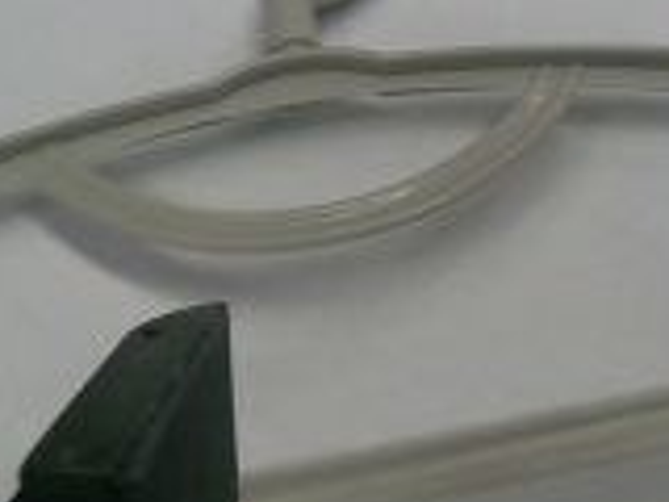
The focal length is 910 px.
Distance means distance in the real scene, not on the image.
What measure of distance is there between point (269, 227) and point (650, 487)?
97 mm

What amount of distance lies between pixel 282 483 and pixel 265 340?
31 millimetres

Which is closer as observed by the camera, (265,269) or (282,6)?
(265,269)

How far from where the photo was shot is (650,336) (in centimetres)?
18.6

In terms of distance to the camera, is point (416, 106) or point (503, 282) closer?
point (503, 282)

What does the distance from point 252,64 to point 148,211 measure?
0.043 metres

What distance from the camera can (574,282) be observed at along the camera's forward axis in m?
0.193

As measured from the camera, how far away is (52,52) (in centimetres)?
23.8

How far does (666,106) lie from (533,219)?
46 millimetres

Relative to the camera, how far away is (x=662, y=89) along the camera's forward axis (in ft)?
0.681

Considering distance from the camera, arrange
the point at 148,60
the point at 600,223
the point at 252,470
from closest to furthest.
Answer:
the point at 252,470 → the point at 600,223 → the point at 148,60

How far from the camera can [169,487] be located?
77 mm

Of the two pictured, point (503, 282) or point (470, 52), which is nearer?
point (503, 282)

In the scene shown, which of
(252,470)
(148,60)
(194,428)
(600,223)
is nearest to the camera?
(194,428)

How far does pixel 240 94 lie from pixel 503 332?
0.281ft

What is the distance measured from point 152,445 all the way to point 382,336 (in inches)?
4.71

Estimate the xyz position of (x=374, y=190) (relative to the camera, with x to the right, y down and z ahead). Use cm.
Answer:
(0.9, -1.3, 20.8)

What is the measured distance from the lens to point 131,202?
211 mm

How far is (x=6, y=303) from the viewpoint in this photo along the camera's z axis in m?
0.203

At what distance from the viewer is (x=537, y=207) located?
20.3 centimetres

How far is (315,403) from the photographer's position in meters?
0.185

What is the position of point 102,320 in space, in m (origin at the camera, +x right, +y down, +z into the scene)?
(-0.049, 0.015, 0.199)

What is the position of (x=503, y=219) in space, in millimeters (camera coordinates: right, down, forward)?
(38, -7, 202)
